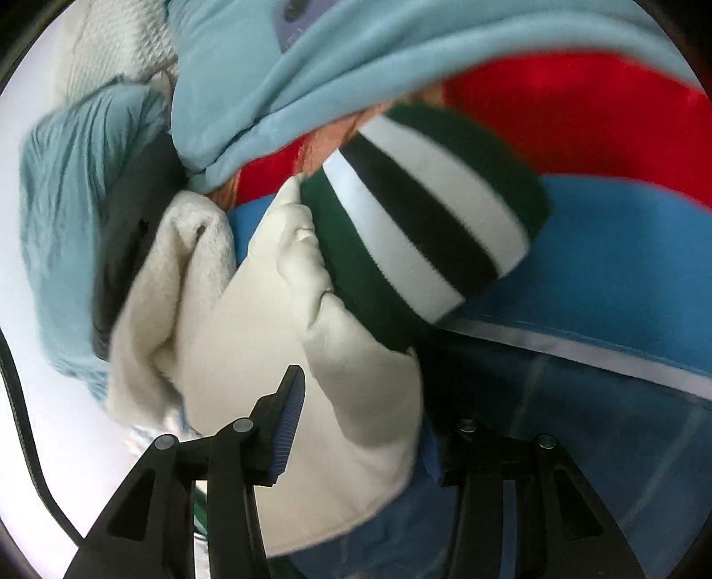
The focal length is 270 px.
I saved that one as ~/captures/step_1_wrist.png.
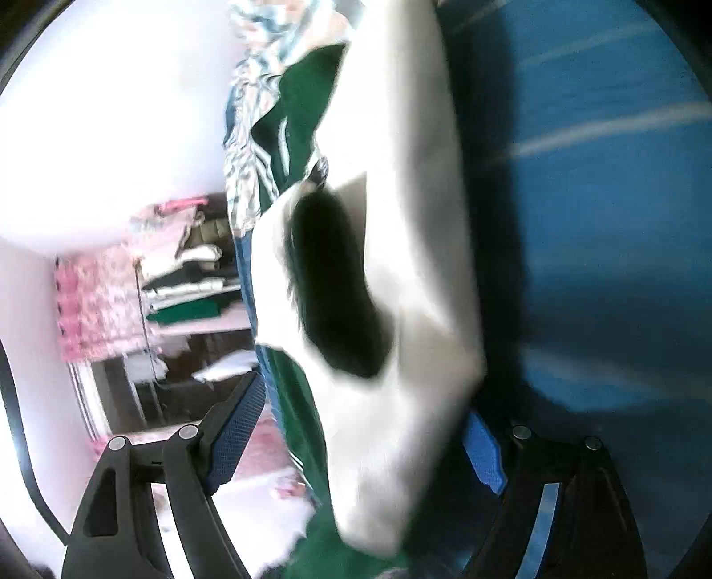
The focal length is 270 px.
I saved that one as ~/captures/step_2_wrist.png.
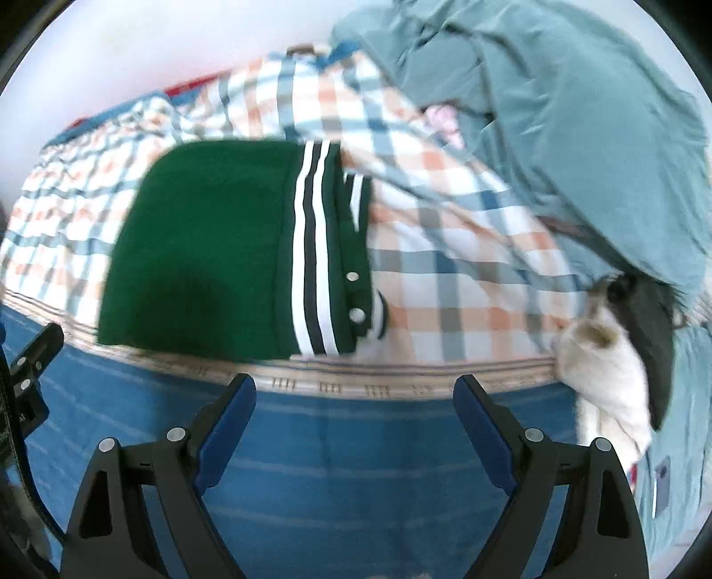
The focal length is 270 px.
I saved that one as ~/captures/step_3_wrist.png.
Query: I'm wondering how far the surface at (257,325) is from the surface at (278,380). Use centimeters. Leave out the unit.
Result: 5.5
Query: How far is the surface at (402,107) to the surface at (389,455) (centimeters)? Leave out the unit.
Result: 42.8
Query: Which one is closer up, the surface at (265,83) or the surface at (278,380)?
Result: surface at (278,380)
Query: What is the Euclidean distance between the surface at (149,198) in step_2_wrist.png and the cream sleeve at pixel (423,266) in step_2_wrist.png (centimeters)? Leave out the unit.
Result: 219.3
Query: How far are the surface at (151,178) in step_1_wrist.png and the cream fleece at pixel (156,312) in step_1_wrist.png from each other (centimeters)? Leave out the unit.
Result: 13.2
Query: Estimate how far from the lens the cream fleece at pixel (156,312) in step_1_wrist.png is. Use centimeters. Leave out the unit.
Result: 22.0
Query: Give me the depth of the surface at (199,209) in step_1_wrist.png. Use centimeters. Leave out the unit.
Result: 18.2
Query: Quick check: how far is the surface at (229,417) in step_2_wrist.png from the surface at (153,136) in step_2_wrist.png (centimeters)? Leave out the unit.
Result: 157.4
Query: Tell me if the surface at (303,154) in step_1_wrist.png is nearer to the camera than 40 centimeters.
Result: Yes
